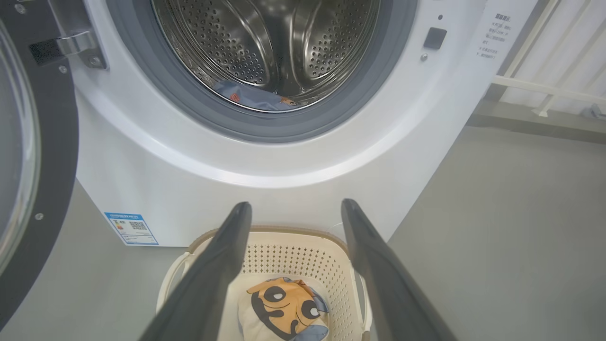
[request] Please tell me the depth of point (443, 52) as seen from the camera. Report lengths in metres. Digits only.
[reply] 0.281
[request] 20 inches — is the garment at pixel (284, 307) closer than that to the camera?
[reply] yes
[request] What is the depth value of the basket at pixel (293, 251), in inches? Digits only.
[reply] 18.2
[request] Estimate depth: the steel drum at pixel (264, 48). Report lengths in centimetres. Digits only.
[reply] 56.4
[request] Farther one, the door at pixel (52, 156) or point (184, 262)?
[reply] point (184, 262)
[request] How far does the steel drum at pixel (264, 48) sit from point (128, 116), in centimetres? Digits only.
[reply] 38.0
